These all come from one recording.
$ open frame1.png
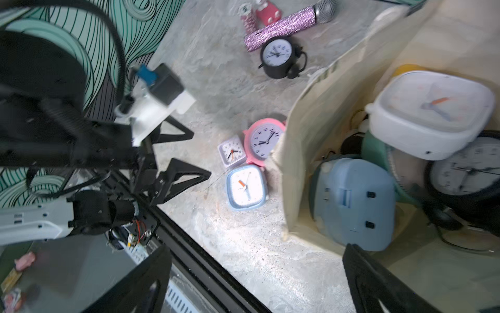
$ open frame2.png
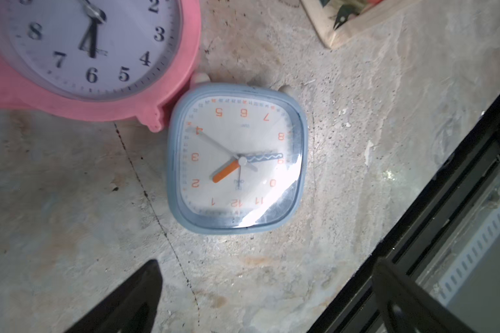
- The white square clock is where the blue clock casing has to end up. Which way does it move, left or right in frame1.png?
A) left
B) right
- B) right
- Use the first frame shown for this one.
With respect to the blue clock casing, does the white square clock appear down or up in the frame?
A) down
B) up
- B) up
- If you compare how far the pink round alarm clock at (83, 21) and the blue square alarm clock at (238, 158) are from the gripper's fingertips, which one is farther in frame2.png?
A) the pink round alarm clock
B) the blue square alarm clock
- A) the pink round alarm clock
